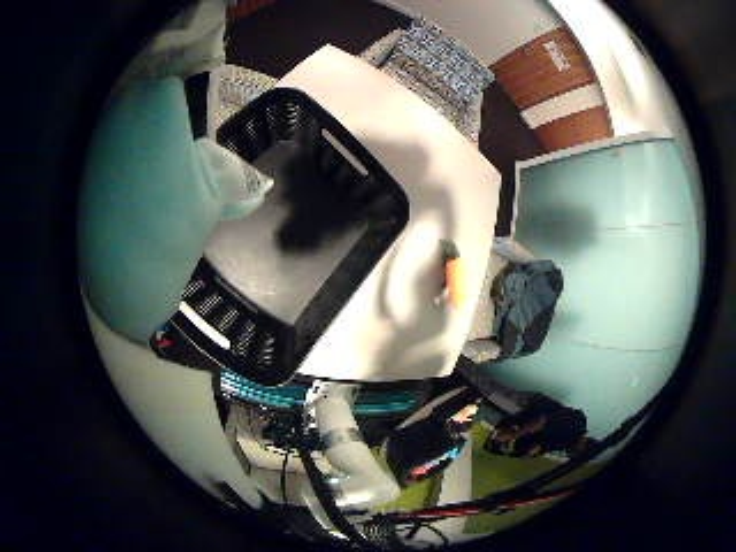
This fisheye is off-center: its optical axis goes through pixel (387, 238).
Q1. Estimate how far from the lens the surface at (401, 341) is. Use mm.
A1. Approx. 395 mm.

Q2. Report the depth value at the surface at (274, 173). Use mm.
A2. Approx. 281 mm.

Q3. Estimate depth: the surface at (274, 318). Use mm.
A3. Approx. 271 mm.

Q4. Give the depth of the surface at (488, 284) relative to the camera. Use mm.
A4. Approx. 1053 mm.

Q5. Tell me how far into the scene the surface at (295, 120) sits, measured from the camera. Use mm.
A5. Approx. 243 mm.

Q6. What's the camera depth reading for the surface at (286, 267)? Use mm.
A6. Approx. 288 mm.

